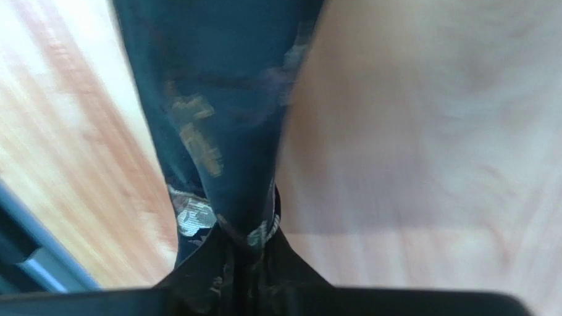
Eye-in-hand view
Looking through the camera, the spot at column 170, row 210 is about 6.0 inches away.
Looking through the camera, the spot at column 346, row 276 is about 6.6 inches away.
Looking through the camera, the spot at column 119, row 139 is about 5.1 inches away.
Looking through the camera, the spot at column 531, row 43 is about 3.8 inches away.
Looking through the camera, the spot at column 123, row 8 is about 3.8 inches away.
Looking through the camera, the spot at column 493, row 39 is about 3.8 inches away.
